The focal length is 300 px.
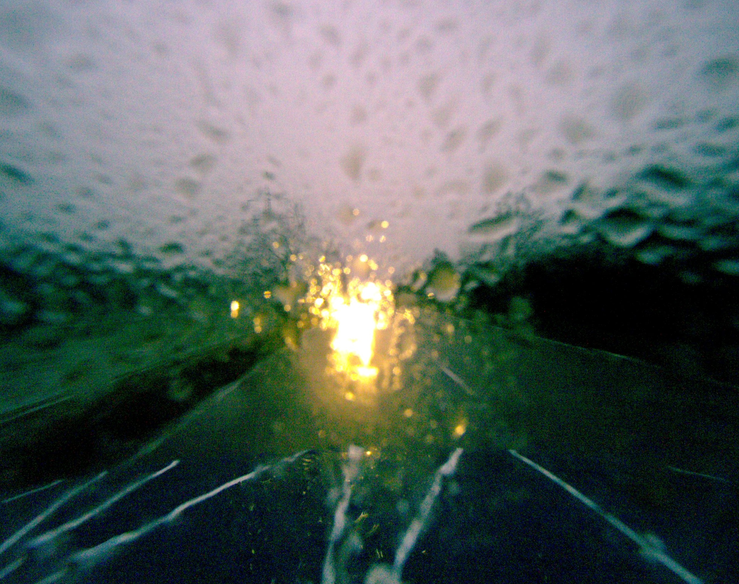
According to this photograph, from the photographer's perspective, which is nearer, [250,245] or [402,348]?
[402,348]

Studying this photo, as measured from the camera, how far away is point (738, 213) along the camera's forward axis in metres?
11.7

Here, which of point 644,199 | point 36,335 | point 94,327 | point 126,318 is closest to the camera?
point 644,199

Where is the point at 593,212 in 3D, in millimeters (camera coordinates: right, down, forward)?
(9900, -3516, 13926)

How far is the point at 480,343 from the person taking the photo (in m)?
9.60

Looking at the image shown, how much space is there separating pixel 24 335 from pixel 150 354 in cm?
3792

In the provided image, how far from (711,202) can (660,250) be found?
2.44 m

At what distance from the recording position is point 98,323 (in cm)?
5746

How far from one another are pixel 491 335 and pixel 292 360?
7.20 meters

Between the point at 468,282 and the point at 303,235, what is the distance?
59.9ft

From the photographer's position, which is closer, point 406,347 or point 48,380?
point 406,347

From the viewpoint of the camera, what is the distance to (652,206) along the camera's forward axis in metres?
11.9

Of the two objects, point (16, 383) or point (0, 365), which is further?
point (0, 365)

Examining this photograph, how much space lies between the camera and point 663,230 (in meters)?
12.0

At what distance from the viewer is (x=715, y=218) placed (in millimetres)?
12011

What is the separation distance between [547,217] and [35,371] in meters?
42.0

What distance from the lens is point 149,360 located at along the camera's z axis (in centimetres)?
2113

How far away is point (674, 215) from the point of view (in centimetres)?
1174

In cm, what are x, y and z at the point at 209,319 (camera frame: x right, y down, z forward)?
(-3522, 598, 6484)

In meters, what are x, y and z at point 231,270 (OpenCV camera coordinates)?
(-11.42, -1.74, 24.55)

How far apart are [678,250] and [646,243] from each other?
1128mm

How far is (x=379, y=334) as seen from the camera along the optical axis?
1205cm

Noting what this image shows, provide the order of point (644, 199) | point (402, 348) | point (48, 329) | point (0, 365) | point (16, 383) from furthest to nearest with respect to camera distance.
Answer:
point (48, 329) > point (0, 365) > point (16, 383) > point (644, 199) > point (402, 348)
